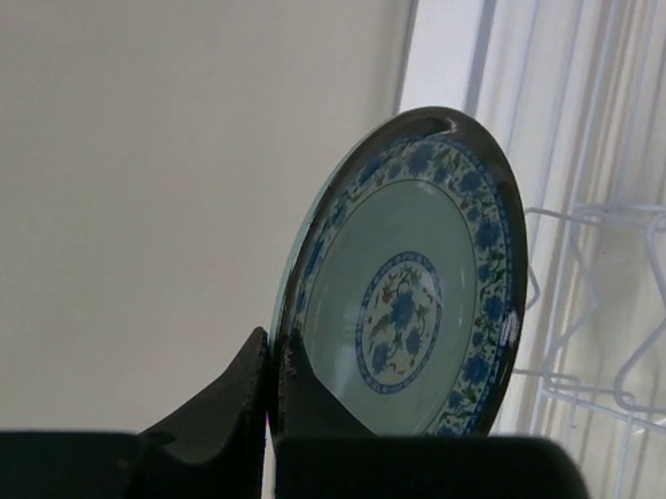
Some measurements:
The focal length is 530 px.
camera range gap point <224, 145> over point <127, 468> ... 37.7 cm
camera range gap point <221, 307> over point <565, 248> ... 7.2 cm
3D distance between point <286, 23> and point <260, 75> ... 5.2 cm
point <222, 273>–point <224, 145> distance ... 10.1 cm
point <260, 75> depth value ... 42.7 cm
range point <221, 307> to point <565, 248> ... 25.3 cm
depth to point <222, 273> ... 41.7 cm
